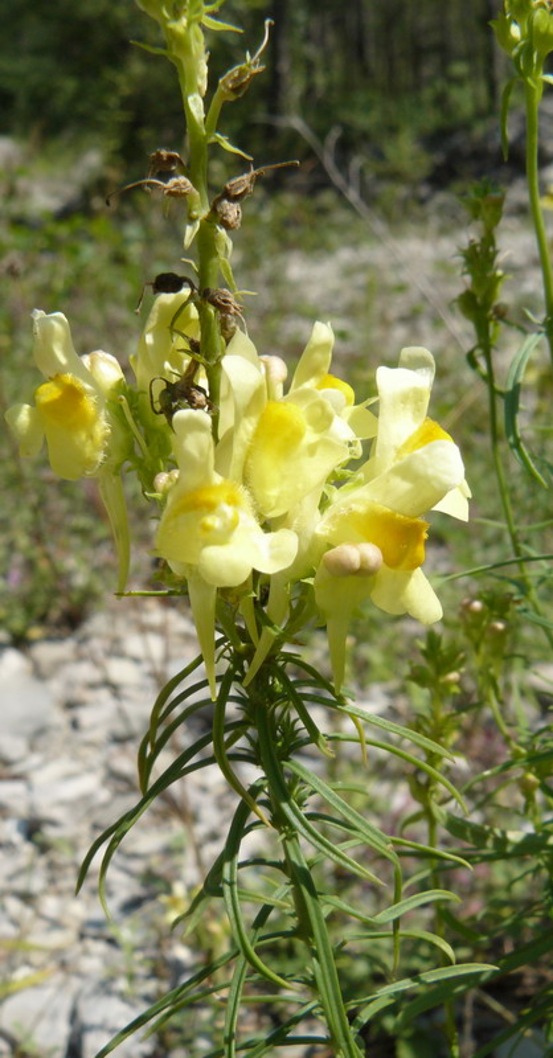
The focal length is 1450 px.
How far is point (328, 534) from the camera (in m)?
0.158
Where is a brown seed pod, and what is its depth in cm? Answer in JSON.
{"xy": [166, 187], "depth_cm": 15.0}
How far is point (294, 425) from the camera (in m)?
0.156
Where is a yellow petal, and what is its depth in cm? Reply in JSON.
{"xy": [406, 595], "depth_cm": 16.0}
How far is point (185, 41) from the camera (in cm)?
15.1
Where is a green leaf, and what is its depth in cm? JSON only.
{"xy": [233, 885], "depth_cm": 15.9}
